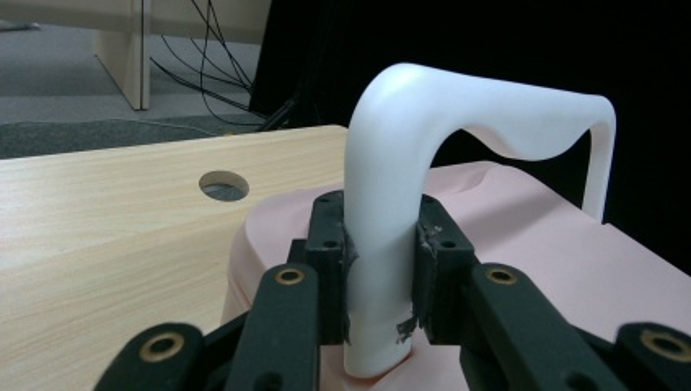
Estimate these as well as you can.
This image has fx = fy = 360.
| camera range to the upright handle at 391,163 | 8.0 cm |
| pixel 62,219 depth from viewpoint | 27.1 cm |
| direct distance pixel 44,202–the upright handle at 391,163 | 31.7 cm |
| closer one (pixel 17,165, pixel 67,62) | pixel 17,165 |
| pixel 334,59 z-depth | 129.6 cm |
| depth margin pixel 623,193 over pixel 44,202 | 45.2 cm |
